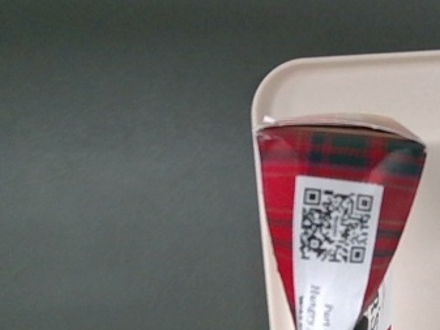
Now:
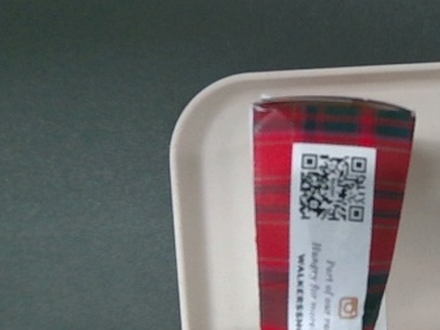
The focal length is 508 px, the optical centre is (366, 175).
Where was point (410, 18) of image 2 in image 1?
[410, 19]
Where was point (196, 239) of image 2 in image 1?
hidden
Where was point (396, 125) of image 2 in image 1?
moved
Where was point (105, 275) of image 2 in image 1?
[205, 195]
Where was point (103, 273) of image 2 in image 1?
[204, 193]
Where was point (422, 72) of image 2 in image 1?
[418, 57]
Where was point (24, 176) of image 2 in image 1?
[150, 128]
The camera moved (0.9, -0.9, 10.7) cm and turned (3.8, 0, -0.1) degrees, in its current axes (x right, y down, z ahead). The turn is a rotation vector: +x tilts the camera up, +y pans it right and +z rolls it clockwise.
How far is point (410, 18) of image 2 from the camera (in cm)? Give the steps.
In image 1: (410, 19)
Lens distortion: small
With the camera's turn undone = (410, 19) rotated by (-3.8, 0, 0.1) degrees = (409, 55)
Disparity in y = 55 - 18 = 37 px
Pixels from centre = 55 - 175 = -120 px
Depth = (focal length × move down - pixels from centre × move ahead) / disparity = (508 × (-0.9) - (-120) × 10.7) / 37 = (-457.2 - (-1284)) / 37 = 826.8 / 37 = 22.3 cm
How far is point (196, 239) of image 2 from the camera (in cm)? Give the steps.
In image 1: hidden, so can't triangulate
Depth by eye ≈ 21.7 cm
